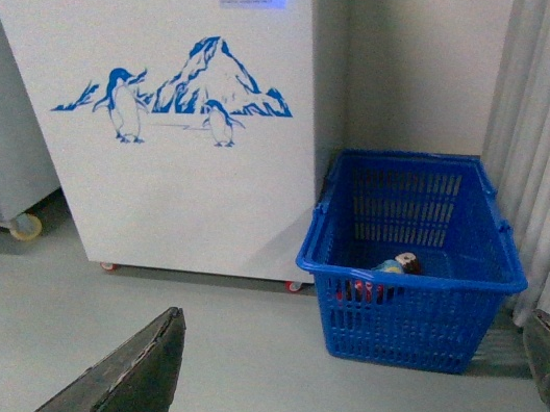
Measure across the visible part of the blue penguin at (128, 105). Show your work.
Real span ~ 8.9 cm
Opposite edges: (98, 100), (147, 109)
Span in pixels = sqrt((147 - 98)**2 + (109 - 100)**2) = 50 px
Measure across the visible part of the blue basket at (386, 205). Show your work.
Real span ~ 33.0 cm
Opposite edges: (301, 252), (522, 270)
Span in pixels = sqrt((522 - 301)**2 + (270 - 252)**2) = 222 px
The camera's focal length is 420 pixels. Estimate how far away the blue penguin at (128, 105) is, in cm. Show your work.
Depth = focal length * real span / span in pixels = 420 * 8.9 / 50 = 74.8 cm
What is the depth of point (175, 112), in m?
0.705
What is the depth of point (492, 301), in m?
0.605
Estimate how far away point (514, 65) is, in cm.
81.8
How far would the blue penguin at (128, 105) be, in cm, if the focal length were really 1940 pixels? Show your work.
Depth = focal length * real span / span in pixels = 1940 * 8.9 / 50 = 345.3 cm
